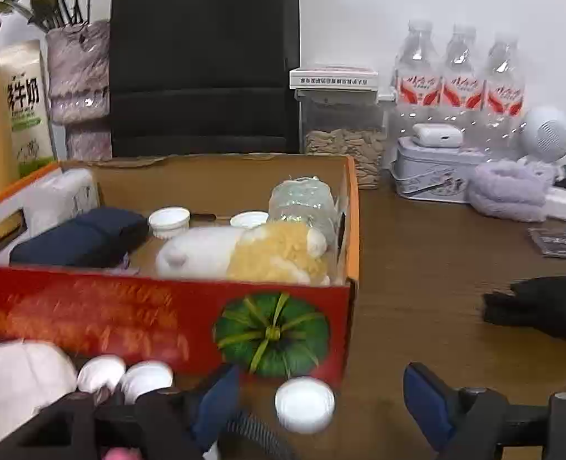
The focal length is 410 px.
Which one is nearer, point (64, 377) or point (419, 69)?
point (64, 377)

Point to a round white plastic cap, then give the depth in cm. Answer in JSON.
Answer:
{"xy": [305, 405], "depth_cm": 19.2}

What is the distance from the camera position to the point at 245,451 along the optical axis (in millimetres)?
173

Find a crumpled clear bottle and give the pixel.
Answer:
(303,201)

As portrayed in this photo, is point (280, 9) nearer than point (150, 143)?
Yes

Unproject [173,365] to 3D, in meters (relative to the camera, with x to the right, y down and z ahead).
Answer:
(-0.063, 0.074, 0.219)

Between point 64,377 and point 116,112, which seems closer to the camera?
point 64,377

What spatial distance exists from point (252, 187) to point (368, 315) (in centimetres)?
18.3

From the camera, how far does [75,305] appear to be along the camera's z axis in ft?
0.686

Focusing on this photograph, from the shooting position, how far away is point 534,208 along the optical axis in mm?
410

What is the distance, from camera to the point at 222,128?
1.680 feet

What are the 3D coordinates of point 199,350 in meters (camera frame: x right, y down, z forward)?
(-0.045, 0.063, 0.210)

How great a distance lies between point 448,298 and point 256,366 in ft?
0.521

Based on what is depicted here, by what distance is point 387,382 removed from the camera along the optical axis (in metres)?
0.215

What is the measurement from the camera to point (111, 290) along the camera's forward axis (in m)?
0.200

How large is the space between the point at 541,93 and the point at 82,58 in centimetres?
65.4

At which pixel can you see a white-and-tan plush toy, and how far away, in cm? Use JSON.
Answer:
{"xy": [247, 247], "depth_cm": 25.3}

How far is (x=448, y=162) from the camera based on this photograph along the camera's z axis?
17.86 inches

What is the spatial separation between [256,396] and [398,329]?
106mm

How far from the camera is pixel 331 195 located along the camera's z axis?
0.341 meters
